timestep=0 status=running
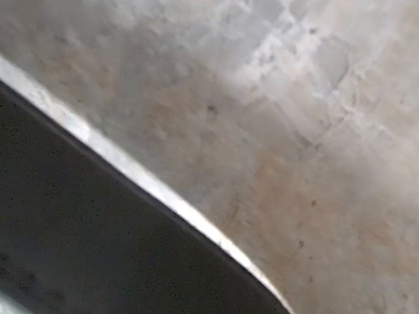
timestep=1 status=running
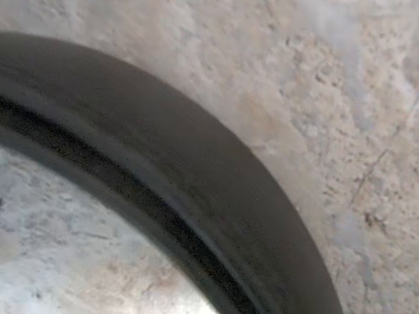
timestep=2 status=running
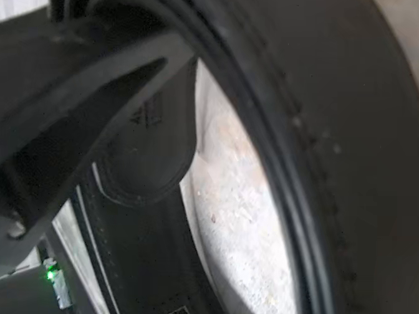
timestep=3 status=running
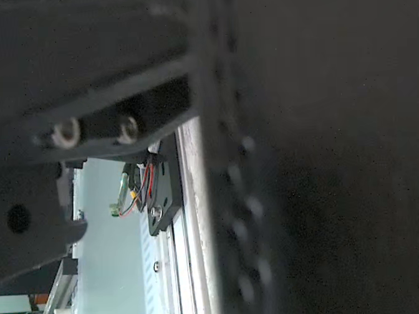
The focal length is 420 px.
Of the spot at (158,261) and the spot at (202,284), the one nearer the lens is the spot at (202,284).
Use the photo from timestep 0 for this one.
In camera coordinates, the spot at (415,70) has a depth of 0.07 meters.
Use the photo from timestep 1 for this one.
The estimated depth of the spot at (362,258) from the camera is 0.09 meters.
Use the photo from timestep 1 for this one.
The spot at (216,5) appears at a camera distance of 0.09 meters.
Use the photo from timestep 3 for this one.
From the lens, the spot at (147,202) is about 0.49 meters away.
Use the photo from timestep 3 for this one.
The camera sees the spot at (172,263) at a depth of 0.42 meters.
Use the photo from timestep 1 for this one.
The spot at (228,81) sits 0.09 meters from the camera.
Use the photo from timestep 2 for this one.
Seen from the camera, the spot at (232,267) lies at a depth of 0.17 meters.
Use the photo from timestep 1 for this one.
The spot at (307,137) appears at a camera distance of 0.09 meters.
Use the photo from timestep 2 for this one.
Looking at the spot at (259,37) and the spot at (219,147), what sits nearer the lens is the spot at (259,37).
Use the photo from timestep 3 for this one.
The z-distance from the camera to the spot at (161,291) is 0.44 meters.
